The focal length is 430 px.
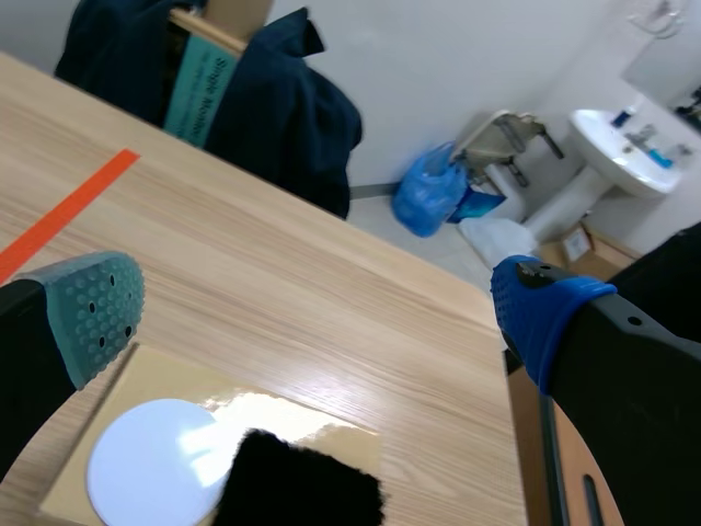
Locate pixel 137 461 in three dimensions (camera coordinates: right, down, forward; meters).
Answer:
(-0.114, 0.105, 0.220)

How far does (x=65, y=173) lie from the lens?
17.14 inches

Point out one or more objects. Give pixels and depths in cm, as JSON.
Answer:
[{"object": "white paddle", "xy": [152, 460], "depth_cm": 22.3}, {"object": "black fur cloth", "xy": [302, 483], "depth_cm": 25.0}]

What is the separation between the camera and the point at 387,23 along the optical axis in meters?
1.27

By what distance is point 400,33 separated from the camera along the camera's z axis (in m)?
1.33

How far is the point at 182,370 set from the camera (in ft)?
0.86

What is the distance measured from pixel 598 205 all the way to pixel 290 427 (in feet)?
7.60

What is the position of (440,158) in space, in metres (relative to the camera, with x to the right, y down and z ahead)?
(0.384, -0.470, 1.971)

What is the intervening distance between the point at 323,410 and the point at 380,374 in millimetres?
83

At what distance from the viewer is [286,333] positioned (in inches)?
17.28

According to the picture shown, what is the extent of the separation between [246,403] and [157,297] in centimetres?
18.3

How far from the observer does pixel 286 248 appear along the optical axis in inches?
20.22

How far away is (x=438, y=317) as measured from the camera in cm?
56.2

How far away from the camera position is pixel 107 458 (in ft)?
0.71

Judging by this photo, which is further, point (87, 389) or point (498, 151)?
point (498, 151)

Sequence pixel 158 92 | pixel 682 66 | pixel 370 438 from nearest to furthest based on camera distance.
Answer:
pixel 370 438
pixel 158 92
pixel 682 66

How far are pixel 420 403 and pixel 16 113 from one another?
1.756ft

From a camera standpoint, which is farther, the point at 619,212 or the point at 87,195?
the point at 619,212
